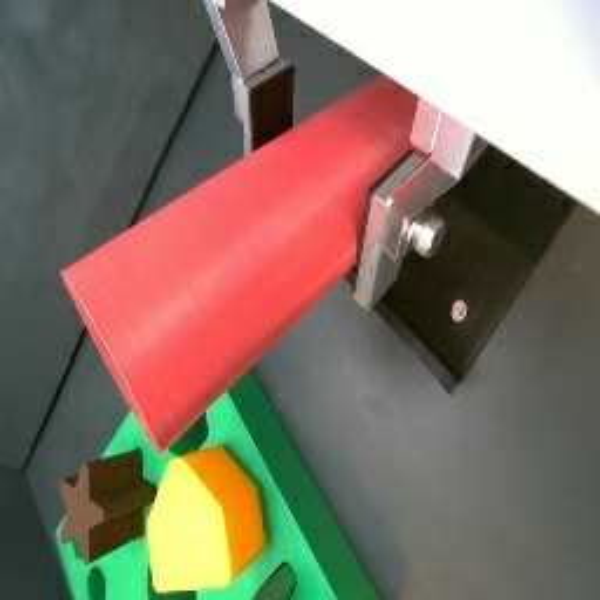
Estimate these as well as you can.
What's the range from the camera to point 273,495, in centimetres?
25.7

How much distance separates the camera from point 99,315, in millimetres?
91

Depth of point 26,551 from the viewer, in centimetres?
42.2

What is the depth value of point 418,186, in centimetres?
11.5

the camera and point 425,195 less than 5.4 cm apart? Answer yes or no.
No

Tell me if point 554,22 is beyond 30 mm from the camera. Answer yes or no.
Yes

